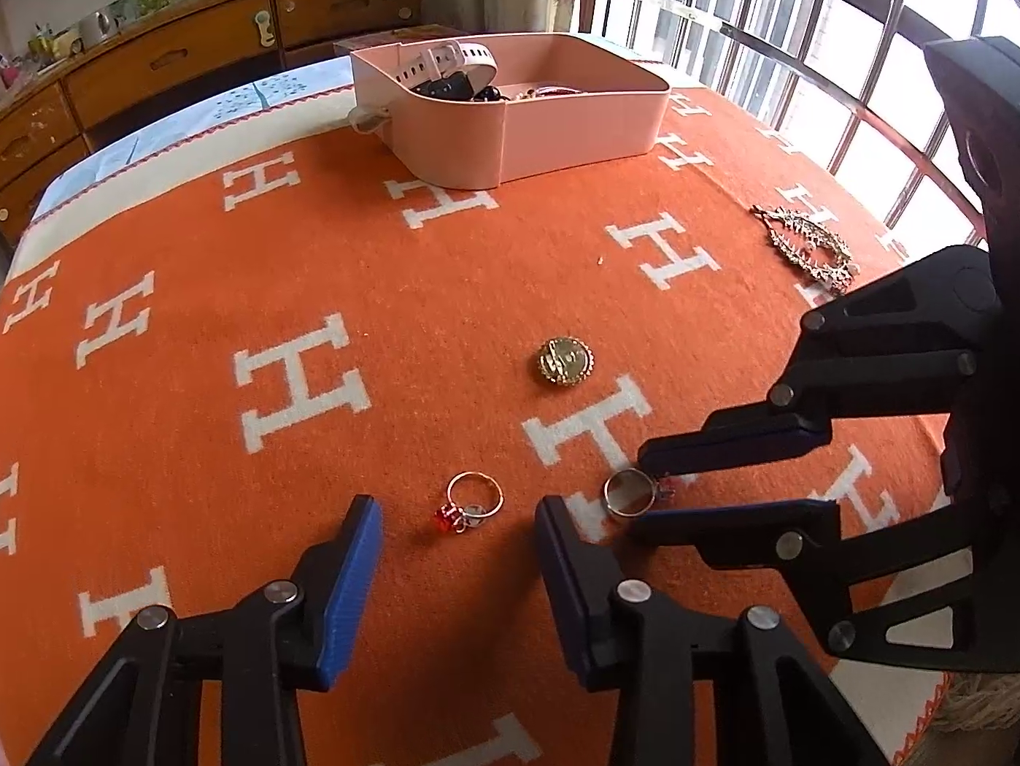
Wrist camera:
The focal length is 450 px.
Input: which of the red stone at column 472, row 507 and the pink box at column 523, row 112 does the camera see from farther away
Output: The pink box
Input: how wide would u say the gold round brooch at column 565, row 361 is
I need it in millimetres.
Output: Around 21 millimetres
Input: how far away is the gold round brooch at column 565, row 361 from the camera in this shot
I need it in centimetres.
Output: Around 15.2 centimetres
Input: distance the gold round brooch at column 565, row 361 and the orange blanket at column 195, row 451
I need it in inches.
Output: Around 5.3 inches
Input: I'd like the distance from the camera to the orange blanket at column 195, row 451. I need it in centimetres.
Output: Around 13.6 centimetres
